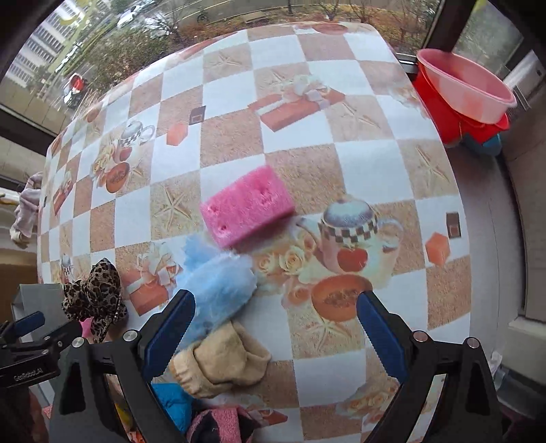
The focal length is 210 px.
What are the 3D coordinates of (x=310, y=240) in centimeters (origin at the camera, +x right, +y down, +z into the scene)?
(3.1, 0.7, 18.3)

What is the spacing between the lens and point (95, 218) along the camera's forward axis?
0.223 m

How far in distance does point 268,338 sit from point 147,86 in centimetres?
39.7

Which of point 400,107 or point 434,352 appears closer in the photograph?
point 434,352

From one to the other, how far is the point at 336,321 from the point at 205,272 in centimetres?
12.4

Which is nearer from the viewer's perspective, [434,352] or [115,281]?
[434,352]

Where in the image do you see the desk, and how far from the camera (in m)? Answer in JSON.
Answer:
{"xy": [375, 170], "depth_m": 0.180}

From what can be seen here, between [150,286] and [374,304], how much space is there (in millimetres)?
217

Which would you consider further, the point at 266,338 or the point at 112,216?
the point at 112,216

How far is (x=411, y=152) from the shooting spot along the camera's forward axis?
0.176 metres

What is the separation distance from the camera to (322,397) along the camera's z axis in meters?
0.162

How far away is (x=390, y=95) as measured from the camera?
18.7 centimetres

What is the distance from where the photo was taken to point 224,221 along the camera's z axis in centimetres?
17.3

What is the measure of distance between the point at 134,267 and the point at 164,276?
4.9 cm

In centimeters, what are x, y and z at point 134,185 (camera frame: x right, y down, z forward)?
(-17.7, -5.9, 21.7)

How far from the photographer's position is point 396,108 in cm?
18.4

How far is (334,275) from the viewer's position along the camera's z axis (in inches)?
6.95

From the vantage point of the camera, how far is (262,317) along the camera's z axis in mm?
180
